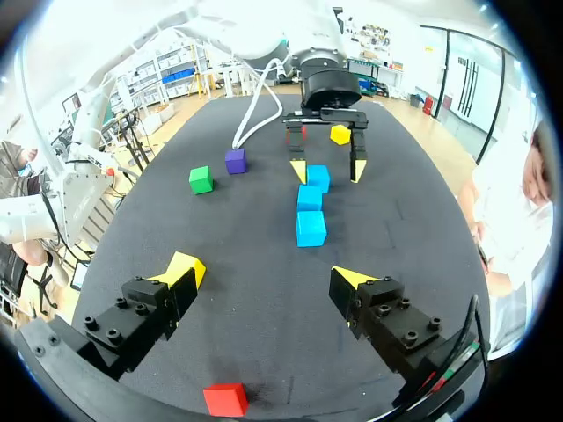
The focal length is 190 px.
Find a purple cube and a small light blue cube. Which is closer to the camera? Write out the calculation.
Purple cube: pixel (235, 158), depth ≈ 28.8 cm
Small light blue cube: pixel (310, 197), depth ≈ 22.3 cm
Depths: 22.3 < 28.8
Answer: small light blue cube
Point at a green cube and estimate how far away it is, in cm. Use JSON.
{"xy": [200, 176], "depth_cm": 26.5}
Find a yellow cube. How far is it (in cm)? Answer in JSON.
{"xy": [339, 132], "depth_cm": 33.7}
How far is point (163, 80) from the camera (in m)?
3.136
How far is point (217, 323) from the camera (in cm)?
15.8
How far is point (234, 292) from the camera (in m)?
0.181
